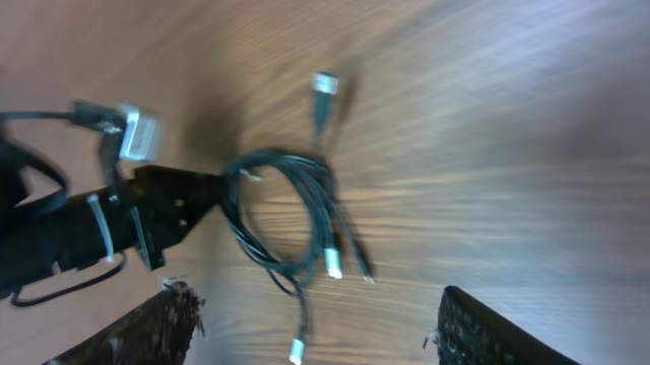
Can you tell me whether the point at (169, 63) or the point at (485, 218) is closer to the camera?
A: the point at (485, 218)
B: the point at (169, 63)
A
From where this photo was taken, how far away is the point at (42, 144)?
A: 0.164 m
B: 0.726 m
C: 1.530 m
D: 0.345 m
B
Please tell me the depth of the point at (519, 304) as seen from the camera.
A: 1.728 m
B: 0.234 m
C: 0.888 m
D: 0.456 m
B
What distance separates the point at (410, 339) from the camera?
A: 0.296 m
B: 0.183 m
A
In the actual world, the point at (519, 304) is how far from the point at (70, 63)?
A: 0.347 m
B: 1.412 m
C: 0.700 m
D: 2.848 m
C
Which of the point at (571, 59) and the point at (70, 63) is the camera farther from?
A: the point at (571, 59)
B: the point at (70, 63)
B
